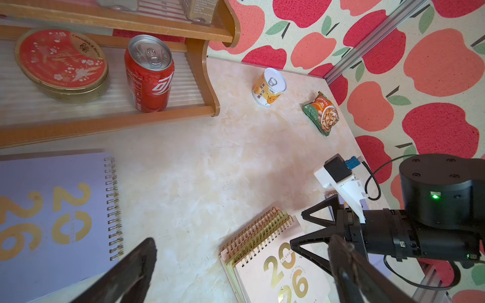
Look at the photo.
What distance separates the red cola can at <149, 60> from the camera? 22.8 centimetres
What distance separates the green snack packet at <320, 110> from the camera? 55.2 centimetres
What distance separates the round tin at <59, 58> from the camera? 24.3 centimetres
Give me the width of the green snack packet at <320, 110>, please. 10.7 centimetres
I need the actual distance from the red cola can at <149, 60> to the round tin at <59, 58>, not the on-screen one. 13.9 centimetres
